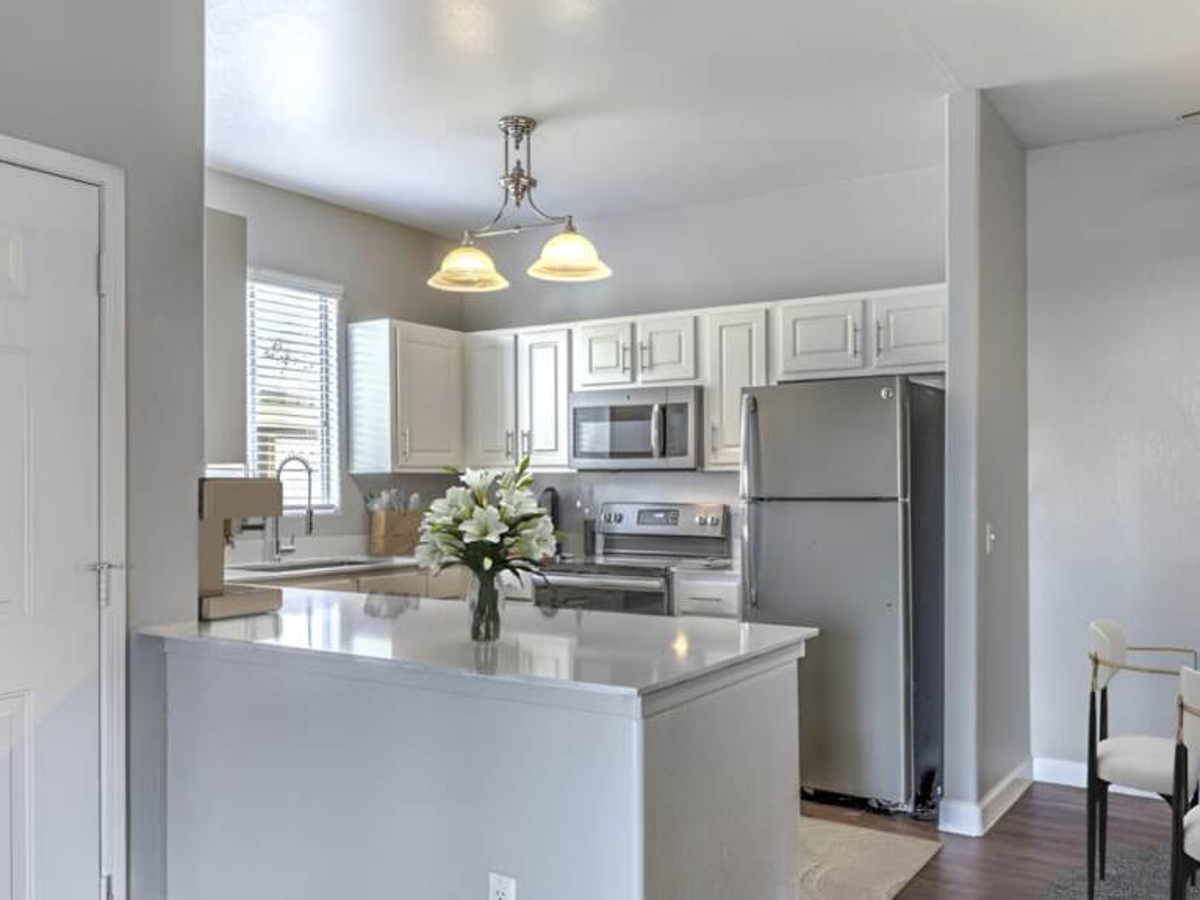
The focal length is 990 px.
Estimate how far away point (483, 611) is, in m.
2.516
